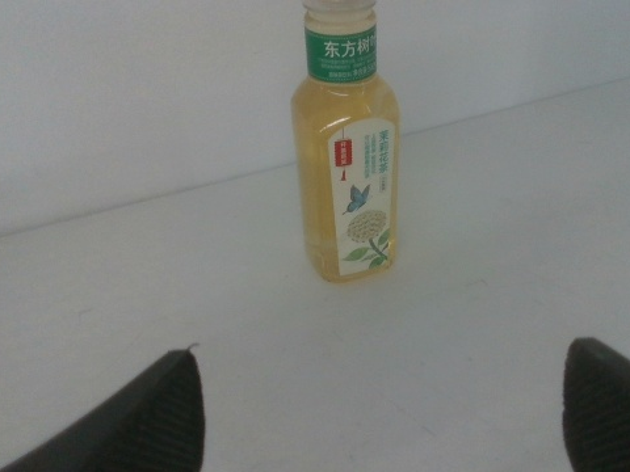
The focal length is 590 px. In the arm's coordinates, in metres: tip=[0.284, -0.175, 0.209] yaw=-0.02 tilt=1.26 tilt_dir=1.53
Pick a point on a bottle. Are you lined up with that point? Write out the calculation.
Bottle: at (344, 105)
Going straight down, the gripper lands: below the picture
Error right in the picture ≈ -0.011 m
Error up in the picture ≈ 0.245 m
Picture right, in the arm's axes = (cos(yaw), sin(yaw)) = (cos(-0.02), sin(-0.02)) = (1.000, -0.020)
Picture up, in the arm's axes = (-sin(yaw), cos(yaw)) = (0.020, 1.000)
Move = error right × picture right + error up × picture up = -0.011 × (1.000, -0.020) + 0.245 × (0.020, 1.000) = (-0.006, 0.245) m
Target = tip + move = (0.284, -0.175) + (-0.006, 0.245) = (0.278, 0.070) m
Distance to move = √((-0.006)² + 0.245²) = 0.245 m
Lined up (within 0.02 m)? 0.245 ≥ 0.02, so no
